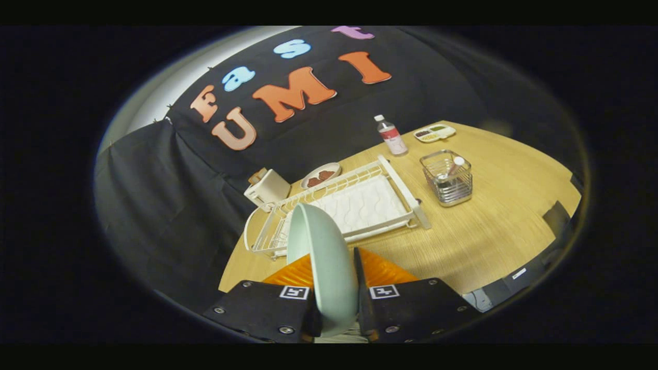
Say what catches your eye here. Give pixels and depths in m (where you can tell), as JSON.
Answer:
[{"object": "spoon", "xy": [455, 165], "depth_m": 0.248}, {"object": "wooden table", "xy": [496, 216]}, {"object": "pale green round plate", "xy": [322, 257], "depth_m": 0.093}]

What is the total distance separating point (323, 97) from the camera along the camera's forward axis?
0.676 meters

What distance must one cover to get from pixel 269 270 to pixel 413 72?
104.2 cm

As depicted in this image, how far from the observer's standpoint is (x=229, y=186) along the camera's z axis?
1068 mm

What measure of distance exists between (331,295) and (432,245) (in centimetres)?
24.8

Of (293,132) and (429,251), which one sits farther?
(293,132)

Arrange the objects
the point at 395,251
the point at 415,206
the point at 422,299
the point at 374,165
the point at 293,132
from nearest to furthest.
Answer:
the point at 422,299 → the point at 415,206 → the point at 395,251 → the point at 374,165 → the point at 293,132

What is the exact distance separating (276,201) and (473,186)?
70.4cm

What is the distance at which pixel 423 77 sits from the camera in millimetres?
527

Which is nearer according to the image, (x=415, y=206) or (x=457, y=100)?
(x=415, y=206)

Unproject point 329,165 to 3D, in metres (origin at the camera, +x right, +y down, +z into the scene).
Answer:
(0.002, -0.105, 0.783)

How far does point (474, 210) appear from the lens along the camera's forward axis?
0.227m

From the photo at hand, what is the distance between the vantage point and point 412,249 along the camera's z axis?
259 mm

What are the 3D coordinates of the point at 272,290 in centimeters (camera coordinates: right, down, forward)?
(-3.0, 6.3, 6.9)

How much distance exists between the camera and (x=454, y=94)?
53.0 cm

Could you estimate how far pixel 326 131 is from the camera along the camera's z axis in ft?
2.546

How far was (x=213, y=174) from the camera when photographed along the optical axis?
39.23 inches

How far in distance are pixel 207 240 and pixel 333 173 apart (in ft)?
3.041
